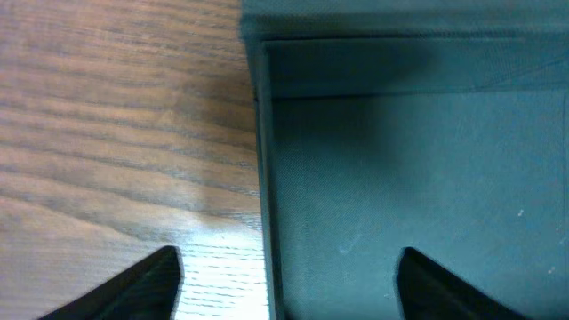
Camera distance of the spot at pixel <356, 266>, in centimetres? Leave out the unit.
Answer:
16.0
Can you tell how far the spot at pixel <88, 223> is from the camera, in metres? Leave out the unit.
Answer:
0.151
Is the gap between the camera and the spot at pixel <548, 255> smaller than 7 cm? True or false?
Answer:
False
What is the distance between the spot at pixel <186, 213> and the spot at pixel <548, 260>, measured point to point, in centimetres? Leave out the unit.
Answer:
21.2
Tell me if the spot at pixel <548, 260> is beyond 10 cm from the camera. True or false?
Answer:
True
